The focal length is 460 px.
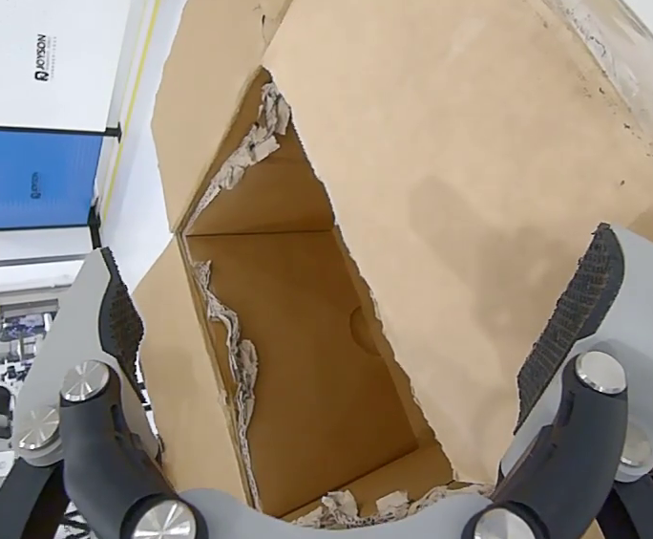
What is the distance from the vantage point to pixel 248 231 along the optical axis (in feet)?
1.30

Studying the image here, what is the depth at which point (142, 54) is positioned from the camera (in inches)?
116.96

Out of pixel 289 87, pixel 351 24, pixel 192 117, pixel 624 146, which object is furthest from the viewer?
pixel 192 117

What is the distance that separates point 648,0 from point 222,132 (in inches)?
10.34

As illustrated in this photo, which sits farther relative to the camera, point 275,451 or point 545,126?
point 275,451

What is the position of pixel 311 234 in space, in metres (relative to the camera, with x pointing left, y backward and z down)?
(0.017, -0.424, -0.032)

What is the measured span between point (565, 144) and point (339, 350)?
30.5 centimetres

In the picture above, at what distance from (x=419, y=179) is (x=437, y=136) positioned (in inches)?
0.56

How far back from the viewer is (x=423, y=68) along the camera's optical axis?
0.13m

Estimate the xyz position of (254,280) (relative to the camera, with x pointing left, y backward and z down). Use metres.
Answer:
(0.062, -0.384, 0.009)

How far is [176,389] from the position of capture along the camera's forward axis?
15.90 inches

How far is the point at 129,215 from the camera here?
348.1 cm

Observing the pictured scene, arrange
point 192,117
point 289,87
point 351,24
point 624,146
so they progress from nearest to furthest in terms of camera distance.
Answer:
point 624,146, point 351,24, point 289,87, point 192,117

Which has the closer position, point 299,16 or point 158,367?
point 299,16

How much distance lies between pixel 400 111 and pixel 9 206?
4.48 meters

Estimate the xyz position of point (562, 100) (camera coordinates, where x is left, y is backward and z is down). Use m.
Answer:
(-0.056, -0.101, -0.040)

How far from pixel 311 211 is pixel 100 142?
12.366 ft

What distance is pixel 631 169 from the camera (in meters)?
0.09

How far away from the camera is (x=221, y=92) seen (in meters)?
0.28

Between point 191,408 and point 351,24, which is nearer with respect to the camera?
point 351,24

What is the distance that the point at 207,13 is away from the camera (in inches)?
11.19

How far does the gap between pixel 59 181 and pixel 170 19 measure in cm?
191.1

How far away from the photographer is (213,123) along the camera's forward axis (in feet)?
0.99
